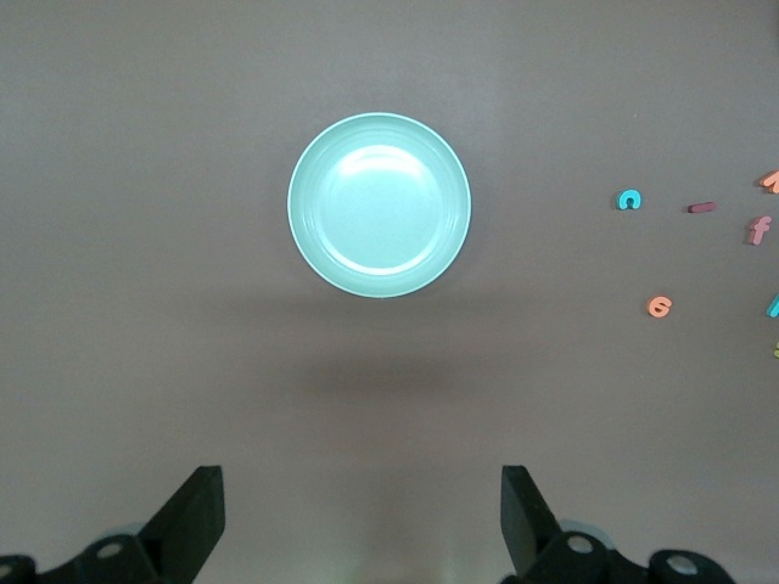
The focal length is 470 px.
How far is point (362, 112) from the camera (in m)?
0.512
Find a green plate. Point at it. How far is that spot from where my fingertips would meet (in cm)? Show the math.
Where the fingertips would meet: pixel (363, 475), depth: about 16.4 cm
Green plate: pixel (380, 194), depth: about 52.6 cm
Ahead = object depth - fingertip depth = 52.6 - 16.4 = 36.2 cm
Right of the fingertips: about -0.4 cm
Down from the fingertips: about -17.7 cm
Total distance = sqrt(ahead^2 + right^2 + down^2) = sqrt(36.2^2 + (-0.4)^2 + (-17.7)^2) = 40.3 cm
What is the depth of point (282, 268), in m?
0.547
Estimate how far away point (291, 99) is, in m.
0.508
